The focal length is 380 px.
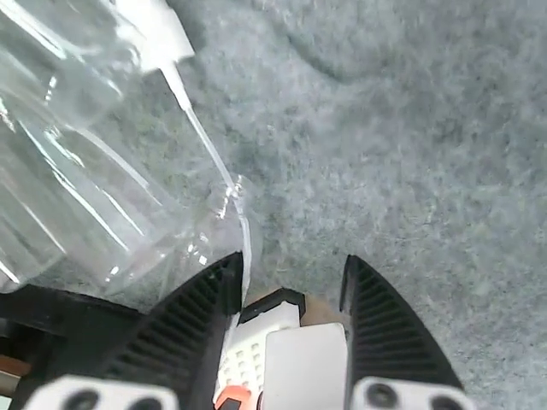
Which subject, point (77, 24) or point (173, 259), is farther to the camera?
point (173, 259)

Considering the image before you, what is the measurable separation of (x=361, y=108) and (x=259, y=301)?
11.7 centimetres

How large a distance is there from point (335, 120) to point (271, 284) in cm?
9.5

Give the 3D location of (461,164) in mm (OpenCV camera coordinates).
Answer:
(84, -19, 180)

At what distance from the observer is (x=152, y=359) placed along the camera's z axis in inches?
3.42

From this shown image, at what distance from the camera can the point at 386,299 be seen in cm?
10.8

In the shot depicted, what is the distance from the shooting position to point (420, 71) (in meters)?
0.16

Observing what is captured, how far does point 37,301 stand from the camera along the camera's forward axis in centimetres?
20.6

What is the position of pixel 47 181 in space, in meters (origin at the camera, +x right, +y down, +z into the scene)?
(-0.108, -0.011, 0.178)

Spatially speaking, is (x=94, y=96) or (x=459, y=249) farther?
(x=459, y=249)

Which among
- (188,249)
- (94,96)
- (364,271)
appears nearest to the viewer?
(364,271)

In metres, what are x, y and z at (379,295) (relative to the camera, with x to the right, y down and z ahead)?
(0.028, 0.026, 0.110)

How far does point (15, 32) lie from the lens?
14.8 centimetres

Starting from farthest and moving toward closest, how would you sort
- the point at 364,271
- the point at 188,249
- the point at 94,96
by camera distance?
the point at 188,249 > the point at 94,96 > the point at 364,271

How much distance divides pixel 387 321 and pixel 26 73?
0.16 metres

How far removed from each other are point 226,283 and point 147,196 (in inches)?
3.40

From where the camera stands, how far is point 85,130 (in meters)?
0.17

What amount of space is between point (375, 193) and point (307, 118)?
50 mm

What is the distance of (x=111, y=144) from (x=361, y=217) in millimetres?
121

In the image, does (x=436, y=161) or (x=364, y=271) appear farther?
(x=436, y=161)

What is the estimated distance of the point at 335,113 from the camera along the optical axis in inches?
6.57

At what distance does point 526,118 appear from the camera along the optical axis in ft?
0.56

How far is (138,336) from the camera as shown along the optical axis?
0.301ft
